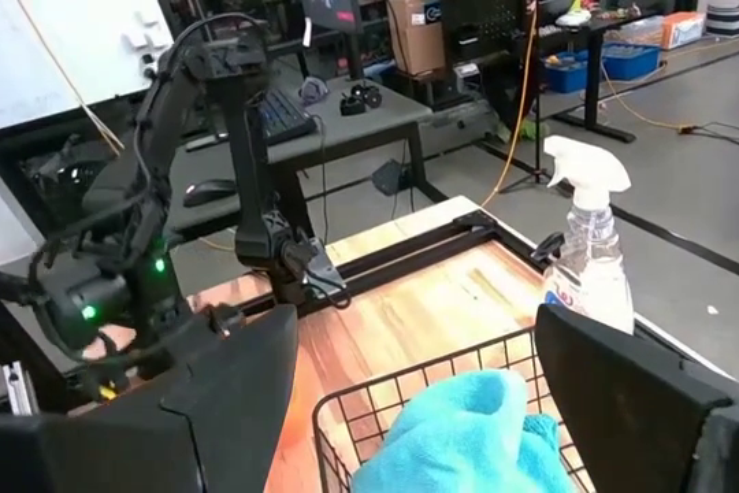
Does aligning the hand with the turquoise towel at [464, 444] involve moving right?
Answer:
yes
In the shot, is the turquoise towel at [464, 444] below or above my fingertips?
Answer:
below
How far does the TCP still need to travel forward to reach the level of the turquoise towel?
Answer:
18.6 cm
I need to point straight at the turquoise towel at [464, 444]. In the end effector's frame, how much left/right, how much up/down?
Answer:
5.7 cm right, 22.1 cm down
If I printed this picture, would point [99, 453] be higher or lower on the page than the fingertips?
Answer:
lower
